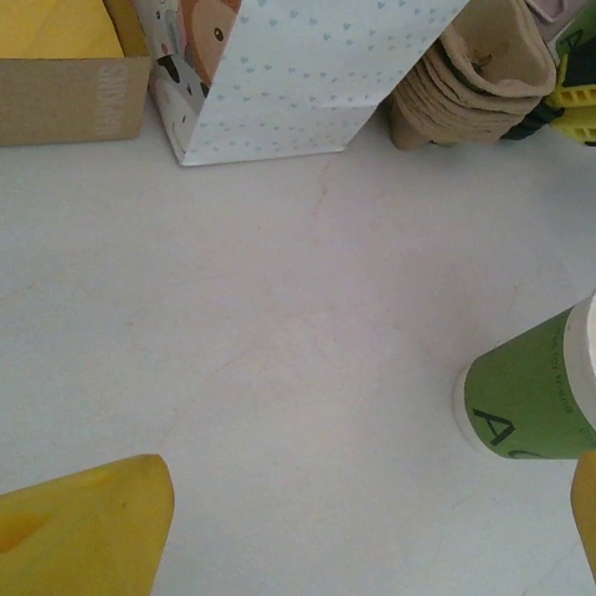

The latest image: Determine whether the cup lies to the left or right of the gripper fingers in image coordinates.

right

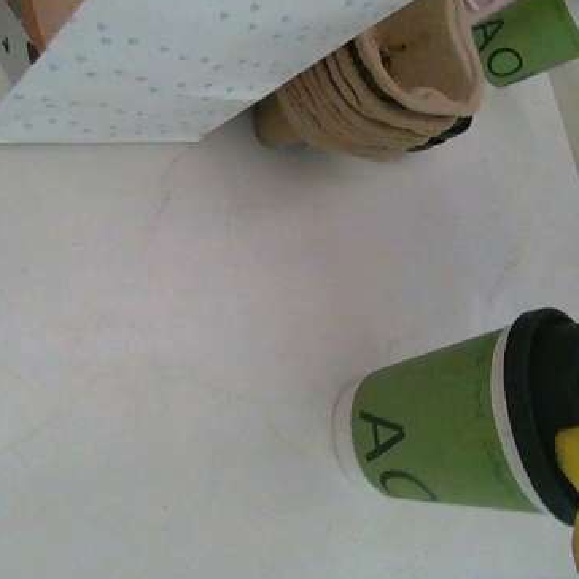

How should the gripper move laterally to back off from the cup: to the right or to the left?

left

